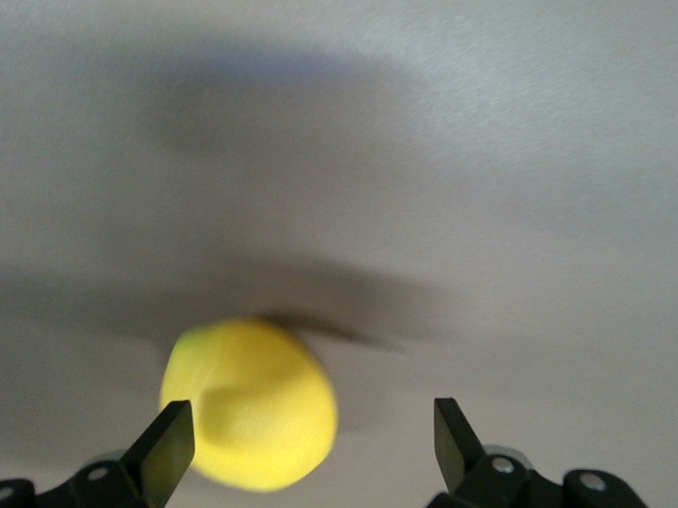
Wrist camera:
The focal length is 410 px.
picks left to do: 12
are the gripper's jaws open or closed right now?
the jaws are open, with a wide gap between them.
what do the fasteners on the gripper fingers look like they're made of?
they look like they're made of shiny metal.
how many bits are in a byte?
eight bits
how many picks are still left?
there are 12 picks left.
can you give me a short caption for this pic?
a robot gripper reaches toward a rounded yellow object on a plain grey surface.
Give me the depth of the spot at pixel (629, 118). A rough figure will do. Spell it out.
fifteen centimetres
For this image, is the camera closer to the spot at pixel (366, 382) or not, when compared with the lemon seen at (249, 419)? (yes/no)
no
